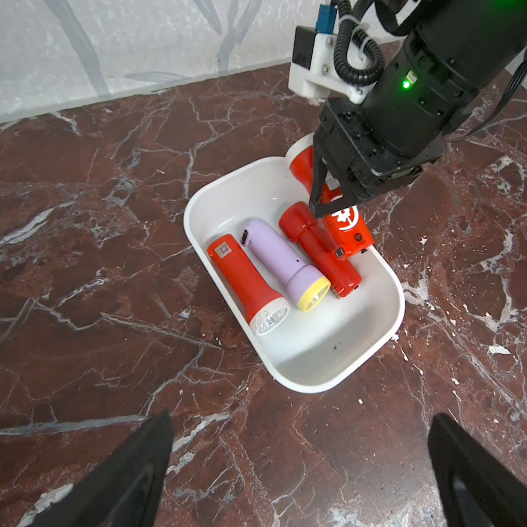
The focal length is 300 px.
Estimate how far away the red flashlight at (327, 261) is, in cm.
34.9
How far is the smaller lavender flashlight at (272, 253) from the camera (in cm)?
34.9
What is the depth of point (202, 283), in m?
0.36
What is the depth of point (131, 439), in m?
0.08
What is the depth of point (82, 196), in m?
0.39
